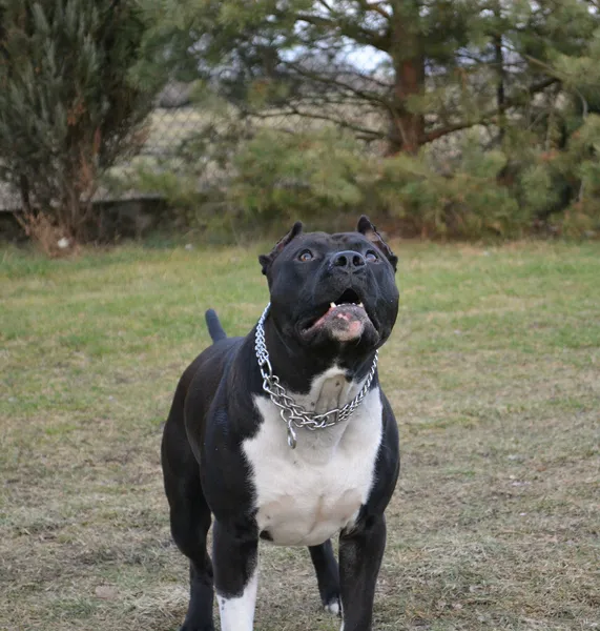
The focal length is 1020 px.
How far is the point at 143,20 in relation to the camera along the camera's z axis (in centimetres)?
916

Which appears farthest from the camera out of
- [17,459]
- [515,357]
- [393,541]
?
[515,357]

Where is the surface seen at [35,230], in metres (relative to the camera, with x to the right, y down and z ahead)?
(-2.56, -0.82, 9.85)

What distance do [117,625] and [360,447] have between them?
4.00 ft

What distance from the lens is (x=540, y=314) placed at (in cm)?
750

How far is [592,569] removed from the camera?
3555 mm

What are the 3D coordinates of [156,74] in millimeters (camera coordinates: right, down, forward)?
(-1292, -2165, 9133)

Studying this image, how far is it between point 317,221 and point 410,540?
6.41m

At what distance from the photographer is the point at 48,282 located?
894 cm

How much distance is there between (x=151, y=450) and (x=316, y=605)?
73.1 inches

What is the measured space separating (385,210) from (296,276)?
7934mm

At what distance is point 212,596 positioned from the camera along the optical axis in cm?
326

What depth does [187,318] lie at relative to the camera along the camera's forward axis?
25.1ft

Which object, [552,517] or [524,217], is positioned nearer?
[552,517]

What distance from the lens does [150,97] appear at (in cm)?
973

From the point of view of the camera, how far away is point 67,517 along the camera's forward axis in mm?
4207

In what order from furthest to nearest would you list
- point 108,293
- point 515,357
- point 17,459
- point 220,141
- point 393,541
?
point 220,141, point 108,293, point 515,357, point 17,459, point 393,541

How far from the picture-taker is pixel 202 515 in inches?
125

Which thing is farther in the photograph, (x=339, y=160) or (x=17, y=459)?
(x=339, y=160)

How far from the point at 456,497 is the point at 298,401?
196cm

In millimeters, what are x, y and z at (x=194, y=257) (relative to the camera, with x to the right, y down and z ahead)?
(-1031, -572, 9977)

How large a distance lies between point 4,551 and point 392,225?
7206 millimetres
